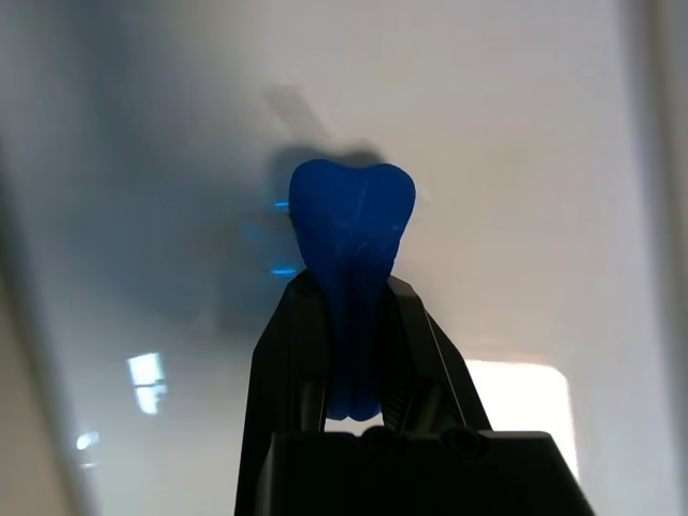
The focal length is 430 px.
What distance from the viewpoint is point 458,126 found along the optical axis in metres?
0.144

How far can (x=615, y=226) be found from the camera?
0.525ft

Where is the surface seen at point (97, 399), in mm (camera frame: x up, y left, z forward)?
(-51, 87, 151)

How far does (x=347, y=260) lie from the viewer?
0.396 feet

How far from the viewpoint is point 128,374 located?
15.0 cm

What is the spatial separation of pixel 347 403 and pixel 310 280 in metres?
0.037

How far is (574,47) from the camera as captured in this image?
0.144 meters

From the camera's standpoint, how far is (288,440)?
6.3 centimetres

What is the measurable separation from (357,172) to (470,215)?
0.172 feet

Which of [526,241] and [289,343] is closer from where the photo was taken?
[289,343]

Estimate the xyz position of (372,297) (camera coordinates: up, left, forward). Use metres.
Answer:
(-0.011, -0.010, 0.121)

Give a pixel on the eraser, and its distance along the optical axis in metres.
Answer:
[354,230], 0.120 metres

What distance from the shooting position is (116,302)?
144 millimetres

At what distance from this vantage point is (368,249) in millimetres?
121

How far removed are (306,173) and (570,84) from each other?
101mm

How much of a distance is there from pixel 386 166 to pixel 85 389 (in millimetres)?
130

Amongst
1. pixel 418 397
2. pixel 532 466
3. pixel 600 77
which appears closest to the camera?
pixel 532 466

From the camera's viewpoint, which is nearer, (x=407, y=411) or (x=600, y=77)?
(x=407, y=411)
